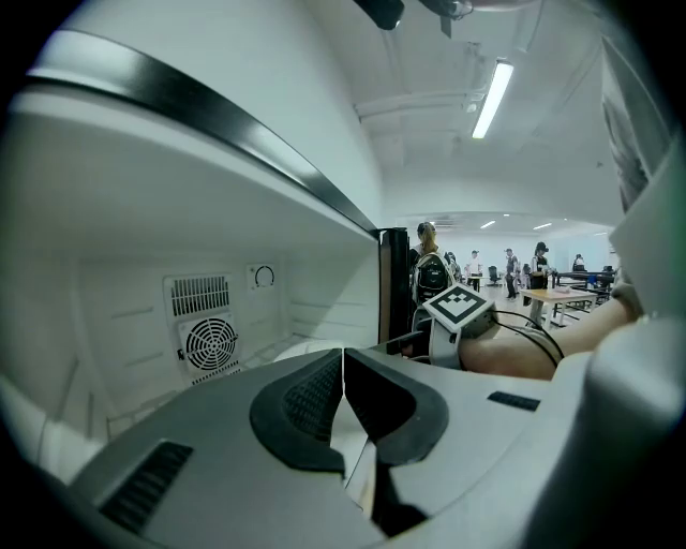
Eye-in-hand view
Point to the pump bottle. Pump bottle not visible
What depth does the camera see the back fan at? About 18.3 centimetres
